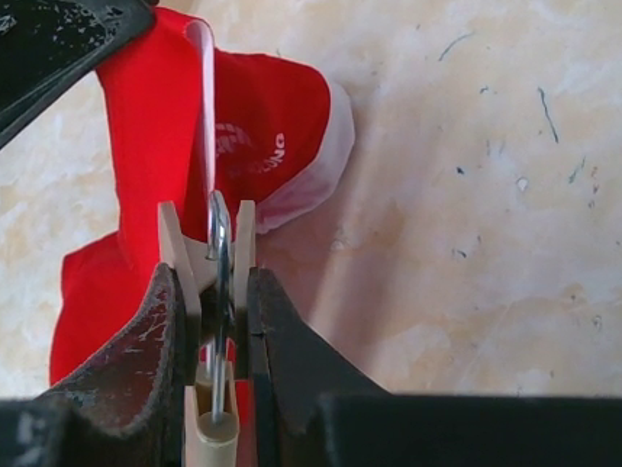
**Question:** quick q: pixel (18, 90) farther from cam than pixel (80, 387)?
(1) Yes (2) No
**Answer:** (1) Yes

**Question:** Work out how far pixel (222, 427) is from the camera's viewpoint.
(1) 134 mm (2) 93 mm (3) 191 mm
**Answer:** (1) 134 mm

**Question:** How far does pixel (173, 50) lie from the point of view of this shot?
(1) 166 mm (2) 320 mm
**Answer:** (1) 166 mm

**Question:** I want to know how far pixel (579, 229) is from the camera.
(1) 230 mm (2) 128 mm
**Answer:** (1) 230 mm

